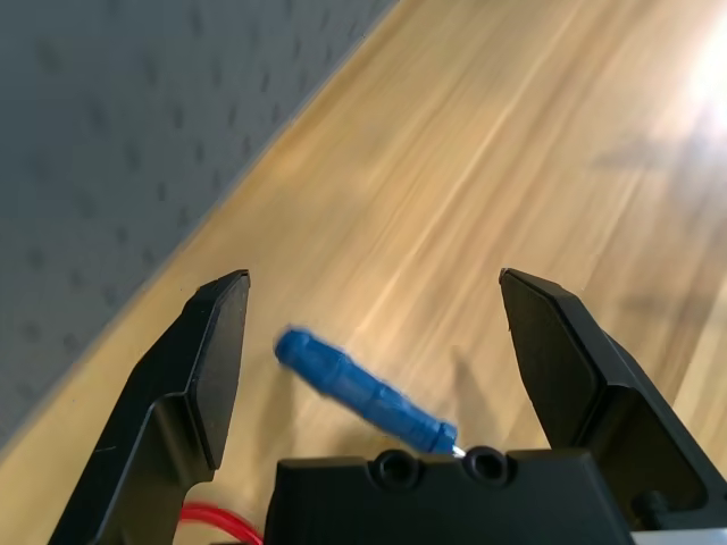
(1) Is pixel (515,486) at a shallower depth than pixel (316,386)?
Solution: yes
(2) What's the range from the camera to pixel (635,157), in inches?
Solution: 10
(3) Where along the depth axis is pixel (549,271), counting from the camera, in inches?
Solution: 9
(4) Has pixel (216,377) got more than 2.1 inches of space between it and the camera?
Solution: yes
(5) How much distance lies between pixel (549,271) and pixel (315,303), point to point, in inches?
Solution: 5
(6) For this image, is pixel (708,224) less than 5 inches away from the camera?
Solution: no
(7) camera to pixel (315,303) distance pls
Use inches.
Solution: 9
